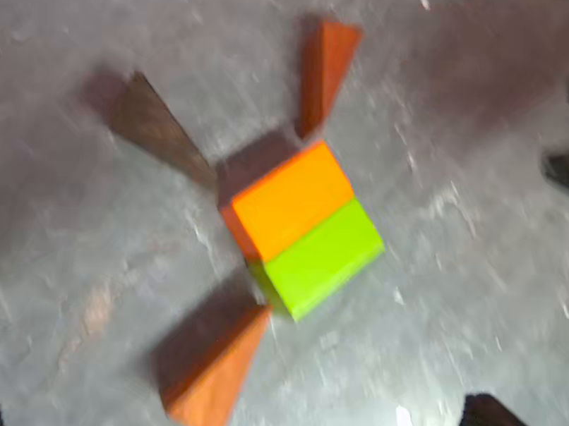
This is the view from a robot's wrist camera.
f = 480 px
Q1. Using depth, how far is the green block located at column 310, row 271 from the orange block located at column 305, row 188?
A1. 3.8 centimeters

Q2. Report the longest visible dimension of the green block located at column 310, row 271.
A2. 6.3 centimeters

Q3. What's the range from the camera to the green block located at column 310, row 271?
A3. 23.0 centimeters

